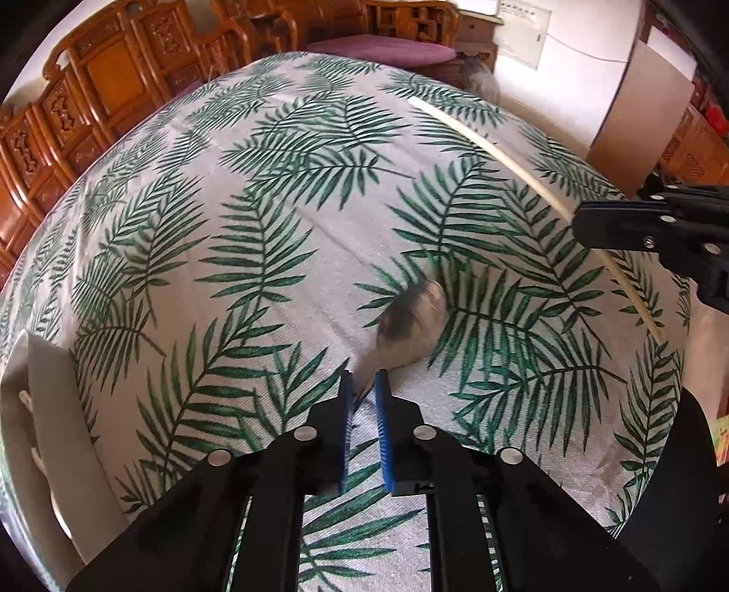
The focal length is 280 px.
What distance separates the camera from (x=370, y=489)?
0.108 meters

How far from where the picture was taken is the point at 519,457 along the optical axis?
0.062m

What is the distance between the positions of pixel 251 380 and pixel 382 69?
1.453 feet

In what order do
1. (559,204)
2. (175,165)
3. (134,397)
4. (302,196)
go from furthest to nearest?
(175,165), (302,196), (134,397), (559,204)

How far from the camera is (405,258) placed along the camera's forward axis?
0.157 metres

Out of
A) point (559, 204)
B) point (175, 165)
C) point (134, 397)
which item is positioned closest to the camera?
point (559, 204)

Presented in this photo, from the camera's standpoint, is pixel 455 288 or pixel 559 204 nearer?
pixel 559 204

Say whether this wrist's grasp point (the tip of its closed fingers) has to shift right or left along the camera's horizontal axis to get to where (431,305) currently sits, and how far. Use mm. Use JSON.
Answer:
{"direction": "right", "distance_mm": 35}

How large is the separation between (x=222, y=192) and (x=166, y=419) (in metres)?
0.172

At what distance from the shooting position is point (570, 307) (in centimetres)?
14.1

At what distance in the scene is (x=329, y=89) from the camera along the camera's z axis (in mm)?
271

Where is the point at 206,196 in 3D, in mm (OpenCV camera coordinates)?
(-130, -94, 191)

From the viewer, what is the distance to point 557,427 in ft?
0.371

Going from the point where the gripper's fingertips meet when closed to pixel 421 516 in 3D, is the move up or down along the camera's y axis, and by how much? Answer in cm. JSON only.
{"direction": "down", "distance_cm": 6.0}

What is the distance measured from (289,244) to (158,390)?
0.121 metres

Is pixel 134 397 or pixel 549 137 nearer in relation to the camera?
pixel 134 397

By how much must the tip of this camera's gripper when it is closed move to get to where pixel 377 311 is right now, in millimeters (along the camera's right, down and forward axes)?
(7, -34, 14)

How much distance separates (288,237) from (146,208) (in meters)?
0.173

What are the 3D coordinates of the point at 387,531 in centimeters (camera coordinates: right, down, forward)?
(1.1, 10.2, 9.9)

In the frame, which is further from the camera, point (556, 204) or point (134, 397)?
point (134, 397)

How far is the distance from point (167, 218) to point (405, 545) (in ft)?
0.911

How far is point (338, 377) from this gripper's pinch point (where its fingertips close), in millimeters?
12

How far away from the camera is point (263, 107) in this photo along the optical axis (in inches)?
10.21

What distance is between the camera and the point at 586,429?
0.110m

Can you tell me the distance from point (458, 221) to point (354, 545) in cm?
19.3

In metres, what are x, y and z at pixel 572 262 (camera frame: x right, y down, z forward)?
(0.145, -0.033, 0.154)

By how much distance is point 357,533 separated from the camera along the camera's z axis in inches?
3.89
